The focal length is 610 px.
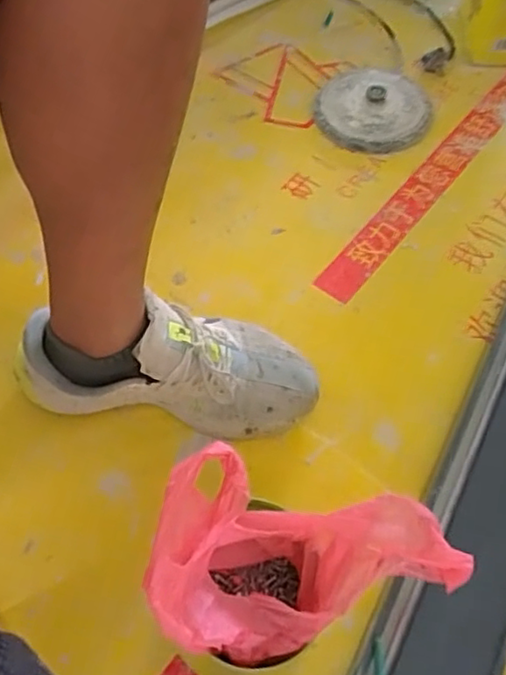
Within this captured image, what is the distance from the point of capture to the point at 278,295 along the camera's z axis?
68.1cm

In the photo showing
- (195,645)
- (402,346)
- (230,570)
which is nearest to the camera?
(195,645)

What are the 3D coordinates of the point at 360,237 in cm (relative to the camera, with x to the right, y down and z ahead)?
(12.0, -11.5, 70.5)

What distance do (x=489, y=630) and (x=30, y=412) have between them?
0.438 meters

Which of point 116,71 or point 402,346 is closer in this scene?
point 116,71

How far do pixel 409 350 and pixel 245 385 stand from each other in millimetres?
180

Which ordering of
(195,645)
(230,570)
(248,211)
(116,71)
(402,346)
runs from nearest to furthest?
(116,71) < (195,645) < (230,570) < (402,346) < (248,211)

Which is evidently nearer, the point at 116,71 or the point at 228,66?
the point at 116,71

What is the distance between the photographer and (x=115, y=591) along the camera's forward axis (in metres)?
0.549

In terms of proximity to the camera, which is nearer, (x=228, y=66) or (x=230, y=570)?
(x=230, y=570)

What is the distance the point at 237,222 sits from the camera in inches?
28.61

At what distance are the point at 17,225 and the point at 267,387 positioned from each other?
374 mm

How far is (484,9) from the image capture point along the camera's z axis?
29.47 inches

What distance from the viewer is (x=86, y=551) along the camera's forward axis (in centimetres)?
56.1

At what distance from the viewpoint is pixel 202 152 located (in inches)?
31.14

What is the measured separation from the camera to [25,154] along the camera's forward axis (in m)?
0.356

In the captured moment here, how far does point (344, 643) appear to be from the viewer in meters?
0.527

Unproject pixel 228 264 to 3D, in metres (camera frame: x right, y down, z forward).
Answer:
(-0.030, -0.085, 0.701)

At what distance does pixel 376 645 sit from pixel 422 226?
424 mm

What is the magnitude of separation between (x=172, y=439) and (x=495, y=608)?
0.977 feet

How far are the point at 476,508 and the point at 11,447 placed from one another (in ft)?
1.388

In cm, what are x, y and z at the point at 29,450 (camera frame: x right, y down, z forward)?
(-21.8, 10.9, 59.0)

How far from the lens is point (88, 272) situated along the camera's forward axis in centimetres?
44.4
